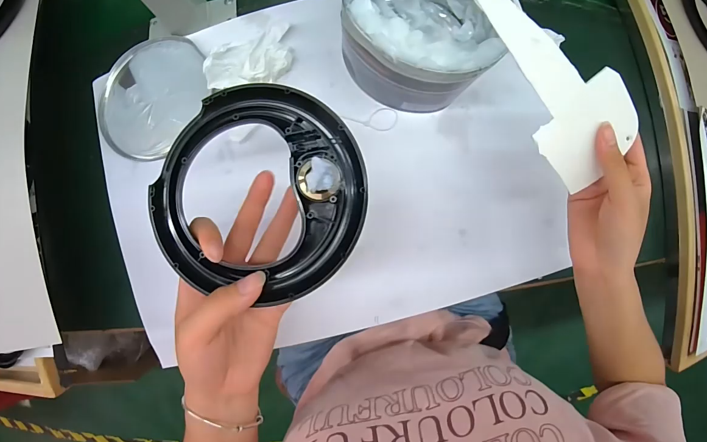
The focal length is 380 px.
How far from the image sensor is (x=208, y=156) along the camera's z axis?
12.73 inches

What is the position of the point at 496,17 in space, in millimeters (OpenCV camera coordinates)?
(87, -124, 191)

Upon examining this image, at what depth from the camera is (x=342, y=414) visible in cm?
24.9

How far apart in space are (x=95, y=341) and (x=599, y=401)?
3.341 ft

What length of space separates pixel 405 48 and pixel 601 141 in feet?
0.484

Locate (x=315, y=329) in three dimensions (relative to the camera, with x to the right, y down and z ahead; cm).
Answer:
(-3.5, 10.1, 33.9)

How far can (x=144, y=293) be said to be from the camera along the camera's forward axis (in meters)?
0.330

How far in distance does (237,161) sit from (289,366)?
1.010 ft

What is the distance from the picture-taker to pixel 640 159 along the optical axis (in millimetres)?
218

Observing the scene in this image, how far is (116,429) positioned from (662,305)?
1595mm

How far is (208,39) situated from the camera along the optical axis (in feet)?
1.047

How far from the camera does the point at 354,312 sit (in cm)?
33.8

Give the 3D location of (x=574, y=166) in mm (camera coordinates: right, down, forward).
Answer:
(157, -42, 232)

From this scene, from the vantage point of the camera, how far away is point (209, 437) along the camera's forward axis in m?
0.245

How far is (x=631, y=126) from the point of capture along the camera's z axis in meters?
0.208

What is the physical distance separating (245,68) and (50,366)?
37.7 centimetres

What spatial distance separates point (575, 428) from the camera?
0.192 metres
